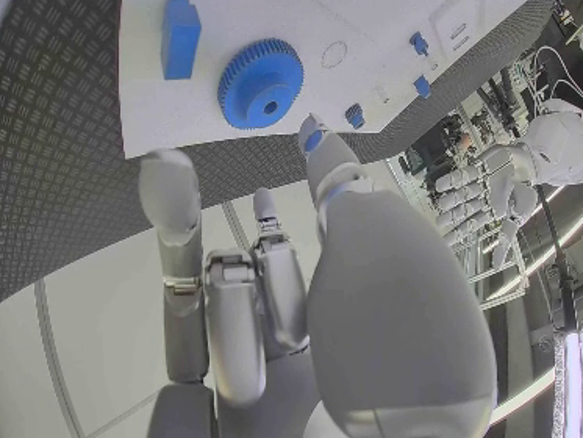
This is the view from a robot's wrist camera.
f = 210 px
teleop here, will the gear fit between the pads at 3 centimeters open?
(A) Yes
(B) No
-> B
Give me the depth of the gear.
(A) 11 centimeters
(B) 8 centimeters
-> A
